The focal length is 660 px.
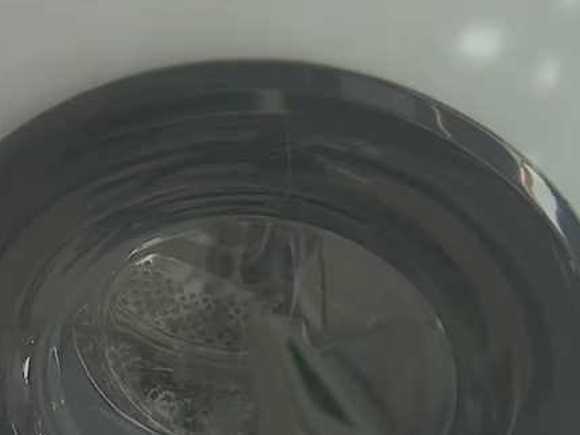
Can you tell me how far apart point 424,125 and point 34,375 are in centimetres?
30.3

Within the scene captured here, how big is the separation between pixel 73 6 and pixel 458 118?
212 millimetres

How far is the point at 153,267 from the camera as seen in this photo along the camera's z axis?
451 mm

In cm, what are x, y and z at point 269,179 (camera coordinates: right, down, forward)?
(-1.2, -2.1, 38.4)

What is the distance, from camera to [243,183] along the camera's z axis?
38.4 cm

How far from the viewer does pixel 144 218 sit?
1.292 ft

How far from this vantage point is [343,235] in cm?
40.9

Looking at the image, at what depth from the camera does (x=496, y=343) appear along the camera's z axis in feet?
1.387

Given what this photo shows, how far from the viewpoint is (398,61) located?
380 mm

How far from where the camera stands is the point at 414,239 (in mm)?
400

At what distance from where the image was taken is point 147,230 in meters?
0.400

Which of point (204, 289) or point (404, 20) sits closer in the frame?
point (404, 20)

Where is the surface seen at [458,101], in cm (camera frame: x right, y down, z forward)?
(8.7, -6.1, 39.0)

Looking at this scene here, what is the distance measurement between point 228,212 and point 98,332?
5.95 inches

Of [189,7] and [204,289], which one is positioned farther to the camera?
[204,289]

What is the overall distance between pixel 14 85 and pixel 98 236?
0.103 m

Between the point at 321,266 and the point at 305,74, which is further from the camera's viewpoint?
the point at 321,266

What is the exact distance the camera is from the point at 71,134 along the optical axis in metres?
0.355

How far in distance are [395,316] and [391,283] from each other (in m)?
0.028

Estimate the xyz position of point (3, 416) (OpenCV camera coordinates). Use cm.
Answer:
(-19.8, 14.0, 42.4)
